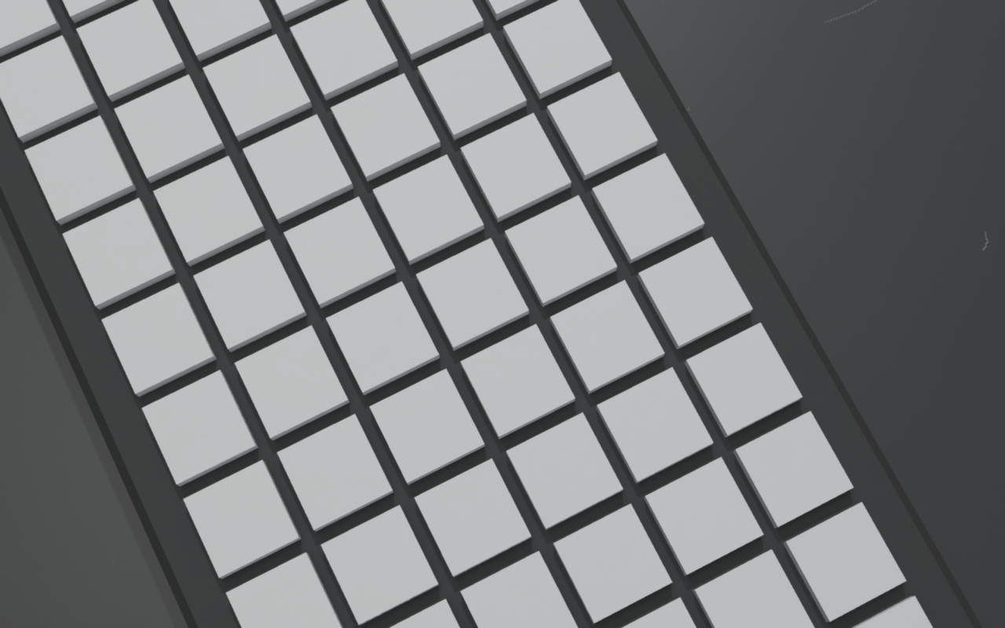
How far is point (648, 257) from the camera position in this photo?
279 mm

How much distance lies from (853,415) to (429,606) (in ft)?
0.286

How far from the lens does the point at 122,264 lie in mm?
275

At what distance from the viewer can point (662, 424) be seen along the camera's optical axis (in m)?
0.268

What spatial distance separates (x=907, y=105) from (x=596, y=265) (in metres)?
0.079

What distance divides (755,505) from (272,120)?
0.390 ft

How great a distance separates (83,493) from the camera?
282 mm

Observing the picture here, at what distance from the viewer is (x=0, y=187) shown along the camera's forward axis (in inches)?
11.10

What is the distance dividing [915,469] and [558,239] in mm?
84

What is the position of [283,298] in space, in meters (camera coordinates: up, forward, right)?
(0.003, 0.274, -0.042)

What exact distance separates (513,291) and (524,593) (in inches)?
2.22

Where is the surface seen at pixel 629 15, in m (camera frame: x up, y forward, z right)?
(0.061, 0.292, 0.026)

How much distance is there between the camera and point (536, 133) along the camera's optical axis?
0.281m

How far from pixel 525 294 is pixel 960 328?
3.50 inches

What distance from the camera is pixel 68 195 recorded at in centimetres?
27.8

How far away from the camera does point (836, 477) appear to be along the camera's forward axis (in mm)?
266

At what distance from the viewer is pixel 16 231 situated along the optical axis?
0.281 m

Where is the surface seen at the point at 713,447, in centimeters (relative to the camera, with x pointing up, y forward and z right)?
(-2.5, 27.0, 4.0)
